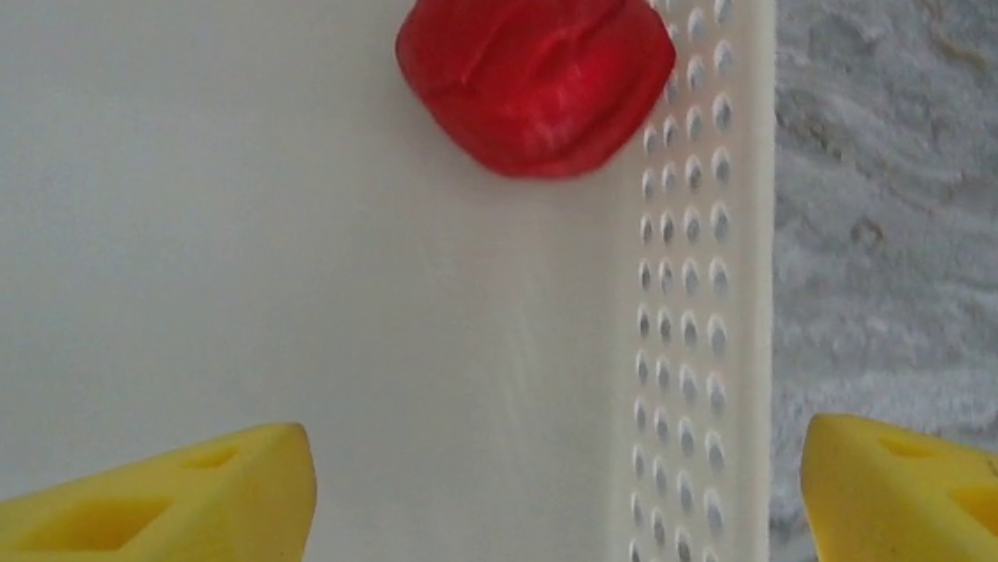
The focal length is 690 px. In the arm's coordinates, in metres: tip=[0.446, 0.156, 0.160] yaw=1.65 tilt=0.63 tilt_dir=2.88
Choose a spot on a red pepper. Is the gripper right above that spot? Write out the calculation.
Red pepper: at (535, 55)
Where the gripper would land: (458, 362)
Offset right in the image ≈ 0.011 m
Offset up in the image ≈ 0.079 m
Image right, in the arm's axes = (cos(yaw), sin(yaw)) = (cos(1.65), sin(1.65)) = (-0.079, 0.997)
Image up, in the arm's axes = (-sin(yaw), cos(yaw)) = (-0.997, -0.079)
Move = offset right × image right + offset up × image up = 0.011 × (-0.079, 0.997) + 0.079 × (-0.997, -0.079) = (-0.080, 0.005) m
New position = tip + move = (0.446, 0.156) + (-0.080, 0.005) = (0.366, 0.161) m
Length of the move = √((-0.080)² + 0.005²) = 0.080 m
Lined up (within 0.02 m)? 0.080 ≥ 0.02, so no
